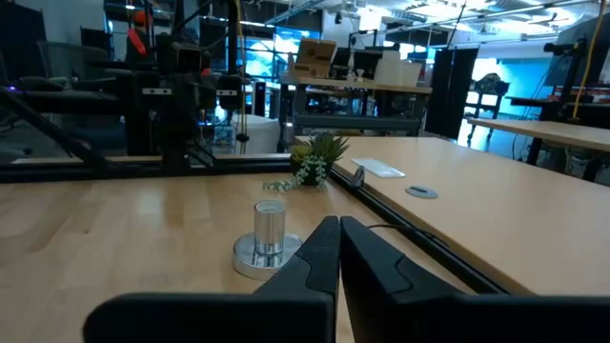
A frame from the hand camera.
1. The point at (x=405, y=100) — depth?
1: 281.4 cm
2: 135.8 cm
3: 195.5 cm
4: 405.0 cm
1
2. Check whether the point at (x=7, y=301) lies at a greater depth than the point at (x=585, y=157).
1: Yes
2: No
2
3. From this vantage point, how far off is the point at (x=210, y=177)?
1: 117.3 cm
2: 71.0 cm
2
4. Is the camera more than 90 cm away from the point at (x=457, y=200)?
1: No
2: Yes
1
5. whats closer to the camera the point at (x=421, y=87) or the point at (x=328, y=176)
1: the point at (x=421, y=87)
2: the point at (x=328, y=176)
2
